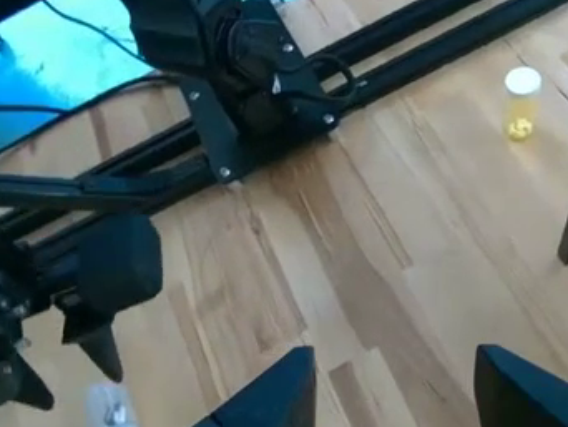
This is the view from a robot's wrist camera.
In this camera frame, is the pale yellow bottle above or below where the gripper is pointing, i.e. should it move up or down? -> up
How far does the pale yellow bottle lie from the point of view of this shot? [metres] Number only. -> 0.421
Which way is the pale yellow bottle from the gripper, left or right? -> right
